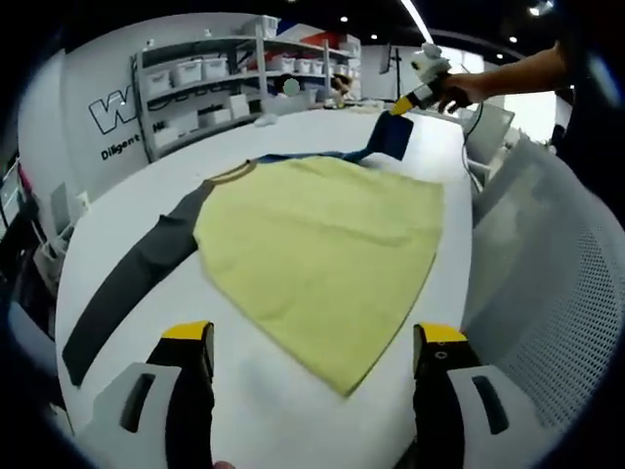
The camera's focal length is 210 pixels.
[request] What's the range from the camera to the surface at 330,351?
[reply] Maybe 0.141m.
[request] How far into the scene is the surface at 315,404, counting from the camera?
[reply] Depth: 0.109m.
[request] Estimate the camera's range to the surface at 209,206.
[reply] It's roughly 0.313m from the lens.
